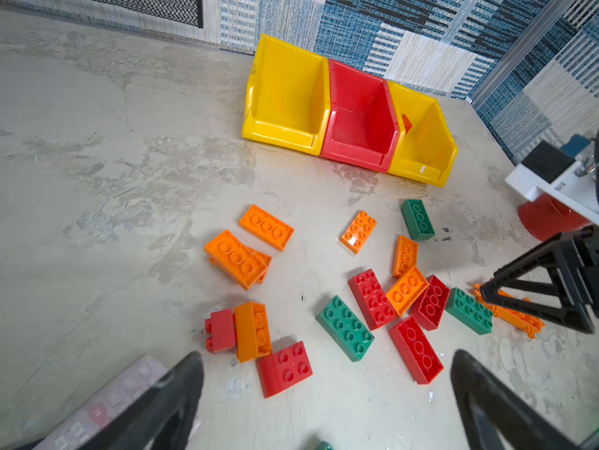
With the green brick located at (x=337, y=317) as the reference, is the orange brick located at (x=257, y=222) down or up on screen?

up

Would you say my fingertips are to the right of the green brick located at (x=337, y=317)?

no

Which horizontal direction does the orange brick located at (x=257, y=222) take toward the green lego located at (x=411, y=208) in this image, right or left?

right

